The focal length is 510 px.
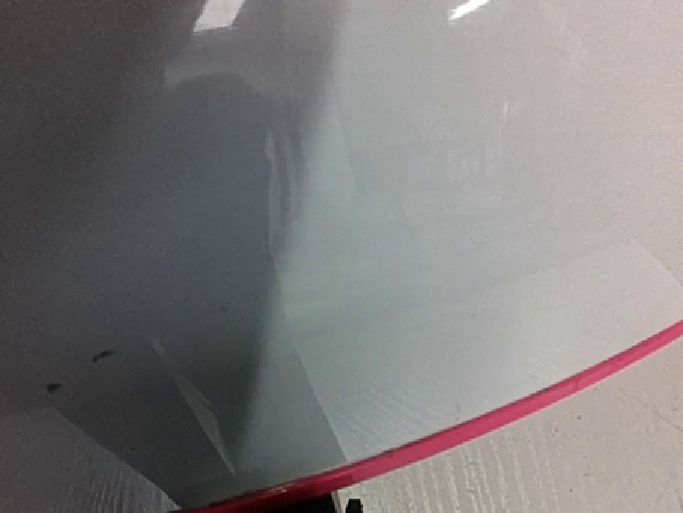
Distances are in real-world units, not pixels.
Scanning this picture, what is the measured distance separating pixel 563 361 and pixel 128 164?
113 millimetres

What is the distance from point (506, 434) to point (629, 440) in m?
0.046

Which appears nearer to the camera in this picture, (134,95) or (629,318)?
(134,95)

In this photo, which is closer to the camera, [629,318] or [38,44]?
[38,44]

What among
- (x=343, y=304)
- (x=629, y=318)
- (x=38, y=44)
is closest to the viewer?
(x=38, y=44)

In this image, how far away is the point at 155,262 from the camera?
0.093 meters

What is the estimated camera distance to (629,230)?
125mm

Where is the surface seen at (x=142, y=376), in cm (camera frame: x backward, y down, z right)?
(-9.4, 2.4, -3.9)

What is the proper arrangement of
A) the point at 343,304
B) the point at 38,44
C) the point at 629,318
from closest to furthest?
1. the point at 38,44
2. the point at 343,304
3. the point at 629,318

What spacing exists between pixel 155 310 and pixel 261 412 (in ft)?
0.098

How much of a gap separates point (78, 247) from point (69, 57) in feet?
0.118

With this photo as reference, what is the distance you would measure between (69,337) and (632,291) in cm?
14.2

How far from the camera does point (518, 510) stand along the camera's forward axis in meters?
0.114

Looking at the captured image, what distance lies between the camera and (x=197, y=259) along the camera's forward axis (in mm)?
95

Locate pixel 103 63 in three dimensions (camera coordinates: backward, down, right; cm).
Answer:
(-8.3, -3.6, -4.3)

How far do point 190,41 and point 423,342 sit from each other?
0.077 m

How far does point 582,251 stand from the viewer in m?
0.118

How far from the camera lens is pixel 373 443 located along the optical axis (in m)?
0.109

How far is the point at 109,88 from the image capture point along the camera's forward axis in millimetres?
84

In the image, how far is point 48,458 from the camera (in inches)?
3.41

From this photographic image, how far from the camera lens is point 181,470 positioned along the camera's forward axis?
0.313ft

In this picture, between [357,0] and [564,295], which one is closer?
[357,0]

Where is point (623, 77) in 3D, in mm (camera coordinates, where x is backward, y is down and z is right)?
(-120, -49, 77)
